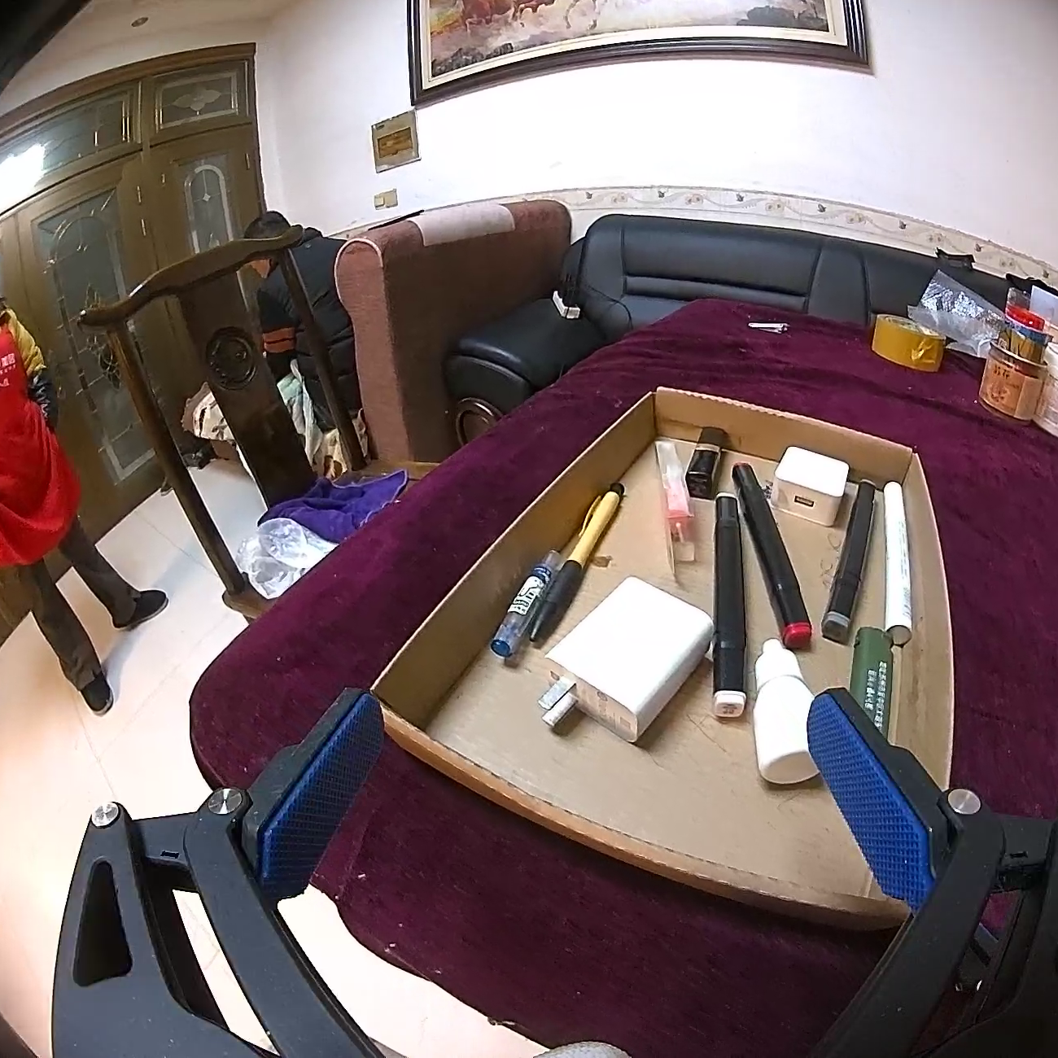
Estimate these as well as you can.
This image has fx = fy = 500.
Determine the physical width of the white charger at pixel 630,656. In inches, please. 1.8 in
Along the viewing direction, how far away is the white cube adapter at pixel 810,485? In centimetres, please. 27.5 cm
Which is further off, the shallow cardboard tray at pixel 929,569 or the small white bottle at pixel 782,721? The shallow cardboard tray
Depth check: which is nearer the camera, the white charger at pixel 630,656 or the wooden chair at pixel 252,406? The white charger
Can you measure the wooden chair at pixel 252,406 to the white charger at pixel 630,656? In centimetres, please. 74.5 cm
